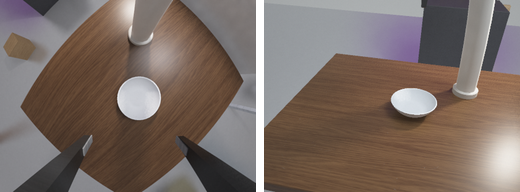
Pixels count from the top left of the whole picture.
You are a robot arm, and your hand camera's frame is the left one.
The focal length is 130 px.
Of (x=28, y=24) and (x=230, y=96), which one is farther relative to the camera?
(x=28, y=24)

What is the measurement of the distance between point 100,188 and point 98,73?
1.781 meters

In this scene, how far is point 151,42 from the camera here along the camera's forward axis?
1.458ft

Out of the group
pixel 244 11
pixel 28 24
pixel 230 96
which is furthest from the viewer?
pixel 28 24

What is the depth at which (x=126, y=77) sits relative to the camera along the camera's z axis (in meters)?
0.454

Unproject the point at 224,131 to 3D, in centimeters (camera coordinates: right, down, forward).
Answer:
(140.8, 51.0, 147.0)

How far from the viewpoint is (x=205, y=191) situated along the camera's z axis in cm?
158.6

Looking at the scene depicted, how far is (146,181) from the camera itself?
50.0 cm

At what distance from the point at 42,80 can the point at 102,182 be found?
0.519 m

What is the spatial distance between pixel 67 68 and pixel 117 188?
1.863ft

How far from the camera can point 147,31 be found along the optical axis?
0.319 metres

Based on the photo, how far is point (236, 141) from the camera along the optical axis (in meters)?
1.502

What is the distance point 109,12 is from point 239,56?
0.645 m

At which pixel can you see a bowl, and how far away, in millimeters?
[139, 97], 458 millimeters

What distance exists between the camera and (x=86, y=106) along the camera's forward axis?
46.0 centimetres

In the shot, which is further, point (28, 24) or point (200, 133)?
point (28, 24)

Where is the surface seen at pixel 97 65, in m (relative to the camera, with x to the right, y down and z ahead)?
(-0.110, -0.109, 0.447)

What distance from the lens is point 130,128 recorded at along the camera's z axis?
1.550 ft
